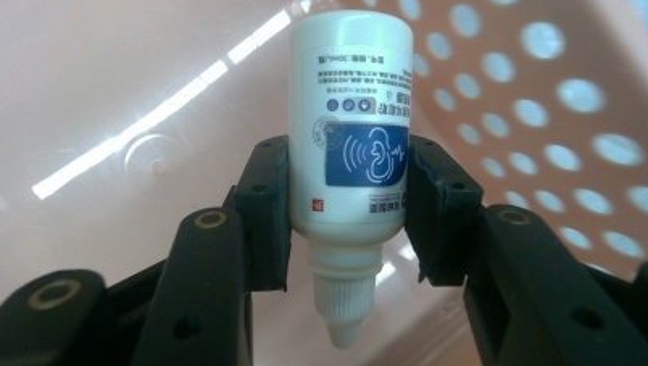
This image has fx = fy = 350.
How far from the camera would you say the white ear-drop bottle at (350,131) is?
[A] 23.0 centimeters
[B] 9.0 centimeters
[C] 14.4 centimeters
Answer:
B
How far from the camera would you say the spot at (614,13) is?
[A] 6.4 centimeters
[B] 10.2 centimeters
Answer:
A
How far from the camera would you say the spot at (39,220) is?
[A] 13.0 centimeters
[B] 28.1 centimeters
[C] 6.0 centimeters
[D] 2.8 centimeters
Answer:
A
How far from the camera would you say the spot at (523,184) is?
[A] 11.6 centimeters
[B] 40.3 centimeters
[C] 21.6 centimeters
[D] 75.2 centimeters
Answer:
A
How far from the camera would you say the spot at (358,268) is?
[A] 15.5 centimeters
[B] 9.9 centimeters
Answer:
B
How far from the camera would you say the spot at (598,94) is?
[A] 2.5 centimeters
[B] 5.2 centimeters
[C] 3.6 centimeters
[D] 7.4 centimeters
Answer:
D
